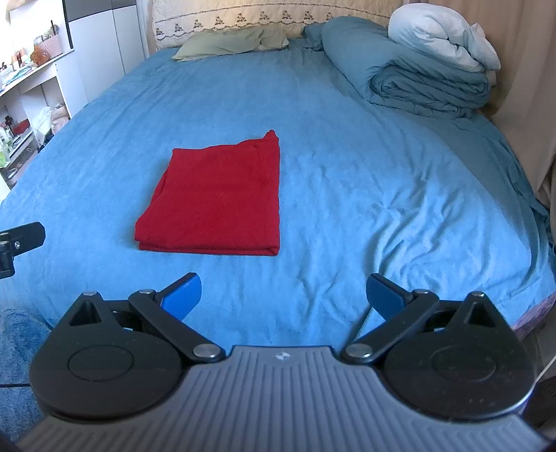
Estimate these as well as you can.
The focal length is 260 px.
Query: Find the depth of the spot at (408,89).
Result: 73.8 centimetres.
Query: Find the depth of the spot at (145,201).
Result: 48.3 centimetres.
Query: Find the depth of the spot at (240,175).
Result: 51.7 centimetres.
